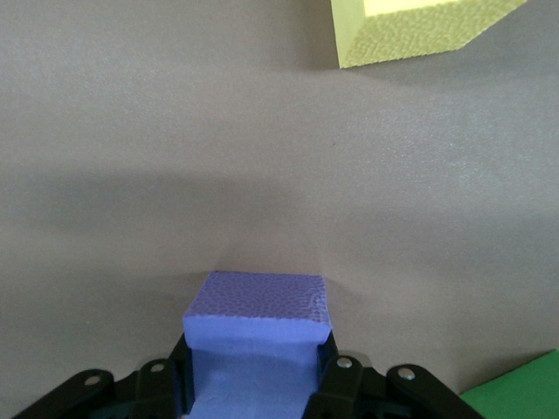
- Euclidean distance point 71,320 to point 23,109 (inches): 5
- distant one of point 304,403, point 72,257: point 72,257
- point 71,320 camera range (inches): 8
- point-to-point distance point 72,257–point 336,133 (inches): 6
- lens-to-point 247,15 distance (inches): 7
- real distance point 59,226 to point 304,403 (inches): 6
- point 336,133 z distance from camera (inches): 7
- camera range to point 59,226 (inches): 7
